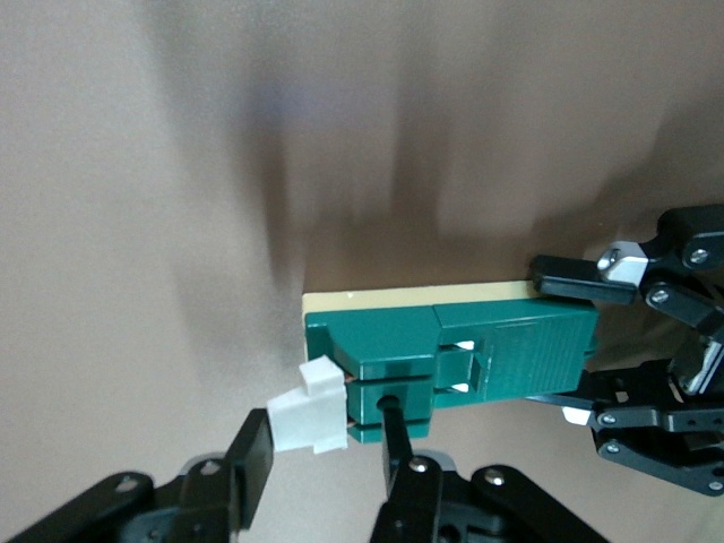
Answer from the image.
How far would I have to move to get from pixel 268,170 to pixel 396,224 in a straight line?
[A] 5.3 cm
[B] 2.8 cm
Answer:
[A]
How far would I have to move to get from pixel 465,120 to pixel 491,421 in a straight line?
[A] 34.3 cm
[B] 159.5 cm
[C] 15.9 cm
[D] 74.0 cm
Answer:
[C]
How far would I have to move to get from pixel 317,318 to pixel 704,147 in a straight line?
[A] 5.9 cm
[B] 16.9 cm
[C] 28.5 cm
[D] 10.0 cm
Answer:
[B]
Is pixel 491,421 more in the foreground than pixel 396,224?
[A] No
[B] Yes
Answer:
[A]
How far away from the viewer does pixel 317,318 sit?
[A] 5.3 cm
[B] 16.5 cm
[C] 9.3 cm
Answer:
[B]
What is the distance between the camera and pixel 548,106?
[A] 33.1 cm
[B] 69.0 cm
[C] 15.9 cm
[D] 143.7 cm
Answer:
[C]
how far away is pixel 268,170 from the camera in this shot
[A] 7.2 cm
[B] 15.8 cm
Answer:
[B]
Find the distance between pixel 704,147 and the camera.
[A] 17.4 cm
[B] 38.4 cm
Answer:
[A]
